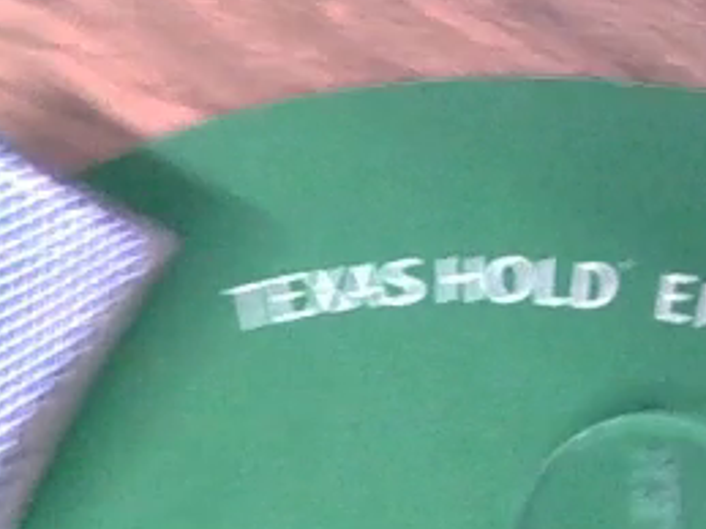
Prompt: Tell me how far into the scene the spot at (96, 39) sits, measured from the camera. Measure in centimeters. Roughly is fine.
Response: 27 cm

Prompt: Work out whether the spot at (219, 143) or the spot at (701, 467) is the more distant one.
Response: the spot at (219, 143)

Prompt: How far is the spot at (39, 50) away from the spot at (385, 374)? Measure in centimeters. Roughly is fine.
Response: 12 cm

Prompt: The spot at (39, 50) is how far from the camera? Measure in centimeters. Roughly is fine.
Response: 28 cm

